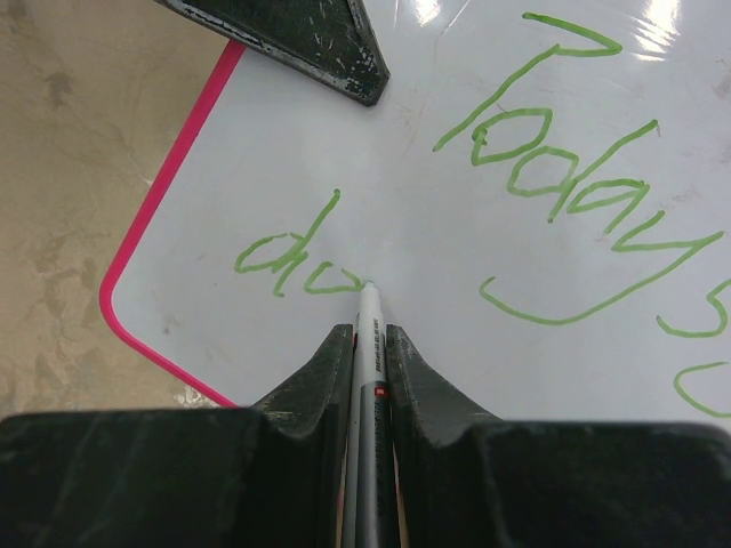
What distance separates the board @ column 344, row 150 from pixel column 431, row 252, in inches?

roughly 2.1in

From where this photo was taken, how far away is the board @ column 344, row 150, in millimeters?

roughly 168mm

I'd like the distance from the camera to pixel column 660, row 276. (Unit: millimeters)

roughly 177mm

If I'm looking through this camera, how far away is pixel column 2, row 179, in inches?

roughly 10.7in

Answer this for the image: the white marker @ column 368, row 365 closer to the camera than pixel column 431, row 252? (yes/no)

yes

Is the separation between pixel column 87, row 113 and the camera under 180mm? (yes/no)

no

